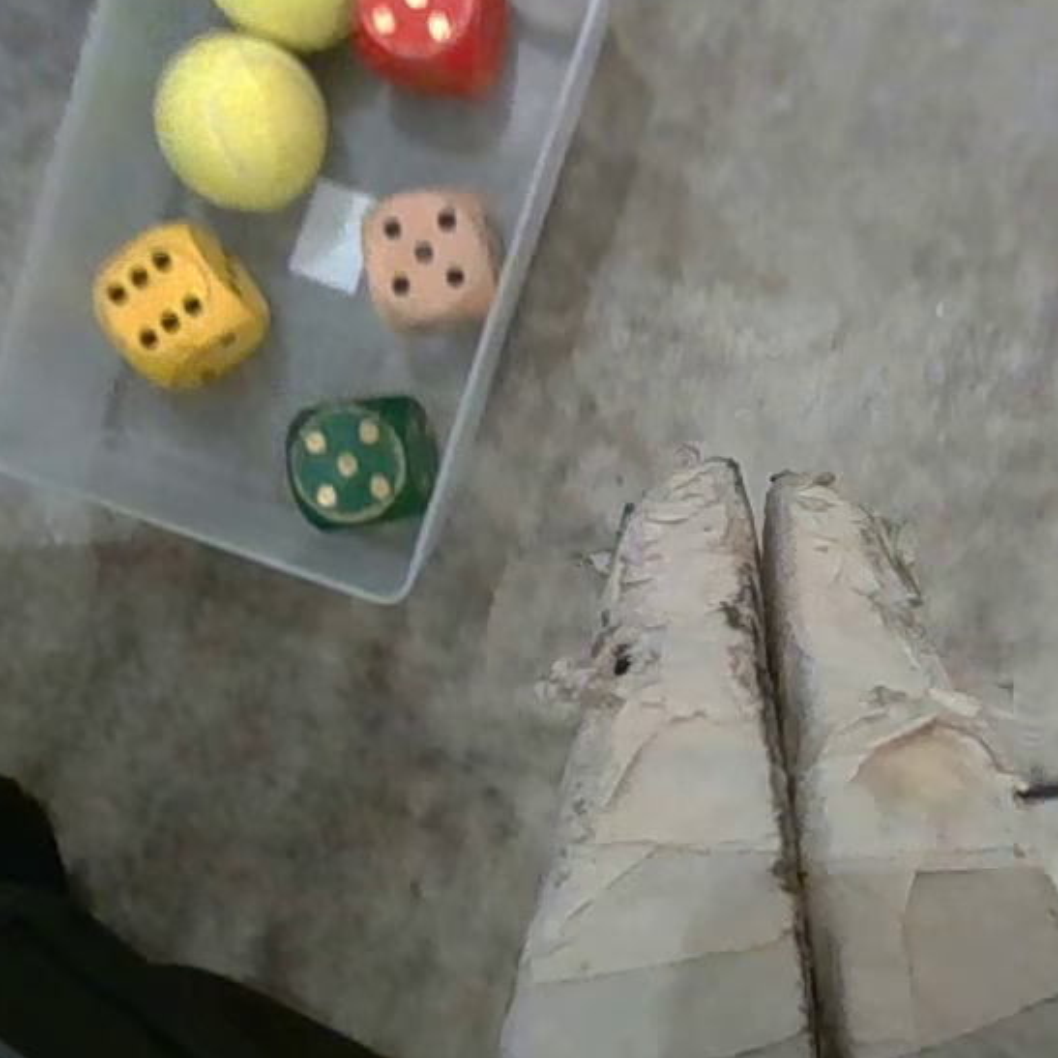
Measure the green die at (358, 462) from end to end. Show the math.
Real span ~ 5.8 cm
Endpoints: (288, 471), (436, 454)
Apparent span = sqrt((436 - 288)**2 + (471 - 454)**2) = 149 px
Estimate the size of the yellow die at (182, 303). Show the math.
Real span ~ 5.9 cm
Endpoints: (119, 349), (239, 262)
Apparent span = sqrt((239 - 119)**2 + (349 - 262)**2) = 148 px
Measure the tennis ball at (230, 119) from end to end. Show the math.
Real span ~ 6.7 cm
Endpoints: (155, 103), (325, 141)
Apparent span = sqrt((325 - 155)**2 + (141 - 103)**2) = 174 px
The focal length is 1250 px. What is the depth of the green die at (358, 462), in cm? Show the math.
Depth = focal length * real span / apparent span = 1250 * 5.8 / 149 = 48.7 cm
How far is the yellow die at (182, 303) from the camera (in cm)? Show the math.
Depth = focal length * real span / apparent span = 1250 * 5.9 / 148 = 49.8 cm
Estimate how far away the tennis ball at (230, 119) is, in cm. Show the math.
Depth = focal length * real span / apparent span = 1250 * 6.7 / 174 = 48.1 cm
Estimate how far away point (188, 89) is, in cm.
48.2
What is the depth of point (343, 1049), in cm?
55.1
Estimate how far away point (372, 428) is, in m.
0.492
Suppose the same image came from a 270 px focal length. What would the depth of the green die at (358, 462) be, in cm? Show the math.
Depth = focal length * real span / apparent span = 270 * 5.8 / 149 = 10.5 cm
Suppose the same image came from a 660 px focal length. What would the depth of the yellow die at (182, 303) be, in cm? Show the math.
Depth = focal length * real span / apparent span = 660 * 5.9 / 148 = 26.3 cm
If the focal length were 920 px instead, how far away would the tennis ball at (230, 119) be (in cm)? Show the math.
Depth = focal length * real span / apparent span = 920 * 6.7 / 174 = 35.4 cm
